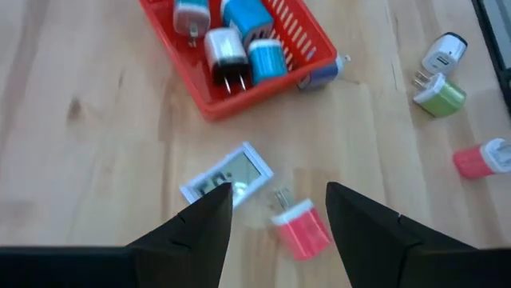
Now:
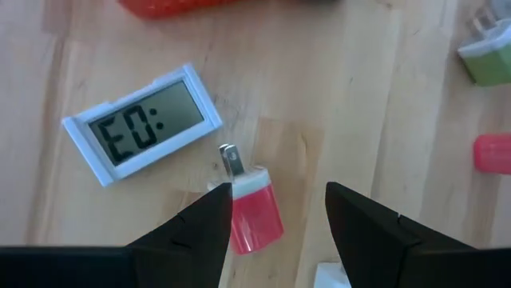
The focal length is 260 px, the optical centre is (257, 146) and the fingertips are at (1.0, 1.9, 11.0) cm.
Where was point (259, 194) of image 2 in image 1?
[305, 215]
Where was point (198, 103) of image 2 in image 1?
[255, 164]
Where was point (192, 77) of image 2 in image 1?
[249, 148]
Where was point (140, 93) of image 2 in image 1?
[219, 164]
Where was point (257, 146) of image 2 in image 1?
[297, 187]
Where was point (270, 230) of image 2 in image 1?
[318, 241]
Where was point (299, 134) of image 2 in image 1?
[324, 175]
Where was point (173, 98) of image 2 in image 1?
[239, 164]
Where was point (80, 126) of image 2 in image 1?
[189, 189]
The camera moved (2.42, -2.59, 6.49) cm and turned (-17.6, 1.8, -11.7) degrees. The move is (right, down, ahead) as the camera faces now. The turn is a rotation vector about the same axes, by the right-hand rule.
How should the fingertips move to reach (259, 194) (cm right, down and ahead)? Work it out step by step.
In image 1: (305, 215)
Lens distortion: small
Corrected for the turn = (305, 215) rotated by (17.6, -1.8, 11.7) degrees = (289, 141)
Parallax in y = 141 - 194 = -53 px
Pixels from centre = 141 - 146 = -5 px
Depth = (focal length * move down - pixels from centre * move ahead) / parallax = (260 * (-2.59) - (-5) * 6.49) / (-53) = (-673.4 - (-32.45)) / (-53) = -640.95 / (-53) = 12.1 cm
Right of the camera = (x - centre x) * depth / focal length = (259 - 257) * 12.1 / 260 = 0.1 cm
Down from the camera = (y - centre y) * depth / focal length = (194 - 146) * 12.1 / 260 = 2.2 cm
From the fingertips = (right, down, depth) - fingertips = (0.1, 2.2, 12.1) - (1.0, 1.9, 11.0) = (-0.9, 0.3, 1.1) cm
Is that point where the fingertips would close? maybe
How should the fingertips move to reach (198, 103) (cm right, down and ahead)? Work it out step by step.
In image 1: (255, 164)
Lens distortion: small
Corrected for the turn = (255, 164) rotated by (17.6, -1.8, 11.7) degrees = (251, 82)
Parallax in x = 251 - 198 = 53 px
Pixels from centre = 251 - 257 = -6 px
Depth = (focal length * move right - pixels from centre * move ahead) / parallax = (260 * 2.42 - (-6) * 6.49) / 53 = (629.2 - (-38.94)) / 53 = 668.14 / 53 = 12.6 cm
Right of the camera = (x - centre x) * depth / focal length = (198 - 257) * 12.6 / 260 = -2.9 cm
Down from the camera = (y - centre y) * depth / focal length = (103 - 146) * 12.6 / 260 = -2.1 cm
From the fingertips = (right, down, depth) - fingertips = (-2.9, -2.1, 12.6) - (1.0, 1.9, 11.0) = (-3.9, -4.0, 1.6) cm
Is that point where the fingertips would close? no
